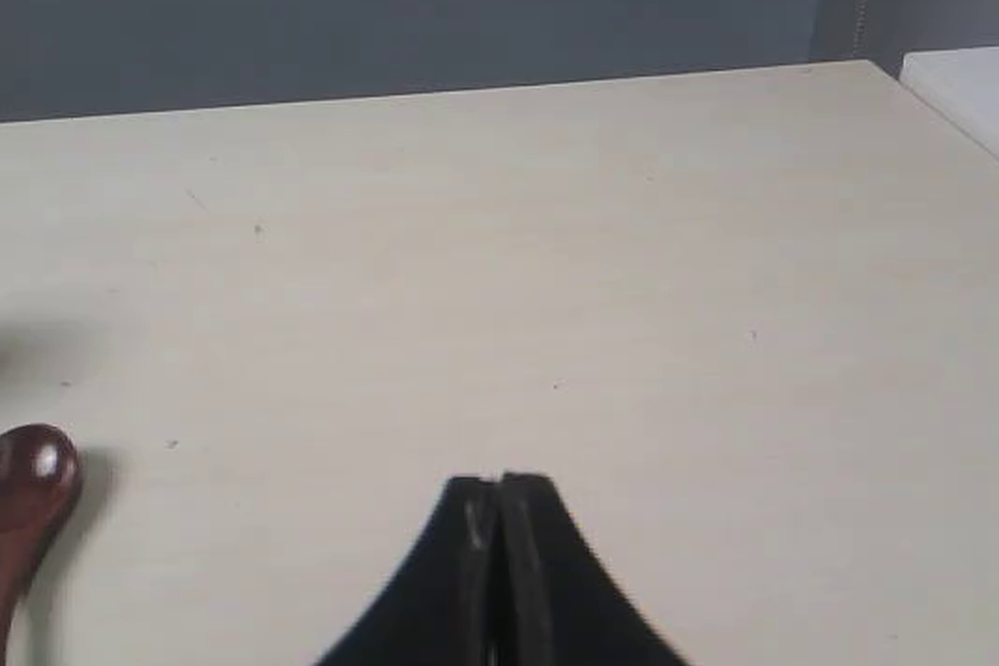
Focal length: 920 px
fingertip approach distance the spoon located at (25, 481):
7.9 in
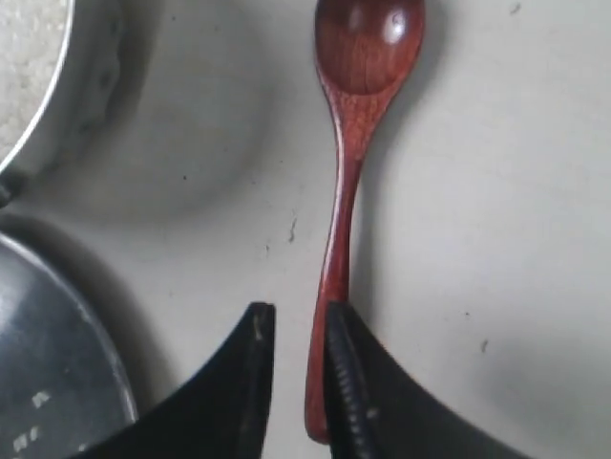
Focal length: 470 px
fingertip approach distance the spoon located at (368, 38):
3.0 in
